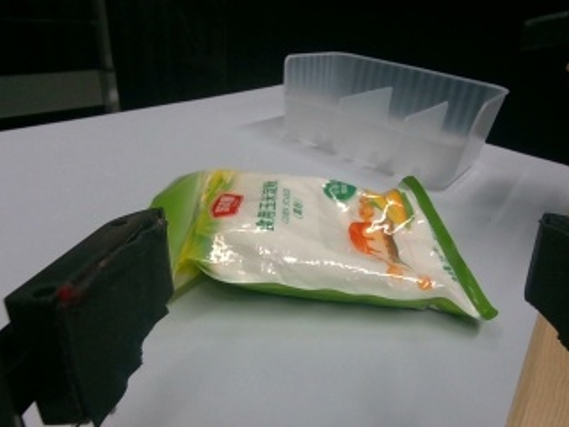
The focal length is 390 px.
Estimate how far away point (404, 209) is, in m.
0.29
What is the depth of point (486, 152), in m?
0.52
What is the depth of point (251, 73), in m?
1.54
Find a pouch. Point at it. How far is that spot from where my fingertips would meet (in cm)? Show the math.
Where the fingertips would meet: at (346, 239), depth ≈ 11.4 cm
Pouch: at (319, 241), depth ≈ 24.5 cm
Forward = object depth - fingertip depth = 24.5 - 11.4 = 13.1 cm
Right of the fingertips ≈ -0.6 cm
Down from the fingertips ≈ 1.0 cm
Distance = √(forward² + right² + down²) = √(13.1² + (-0.6)² + 1.0²) = 13.2 cm
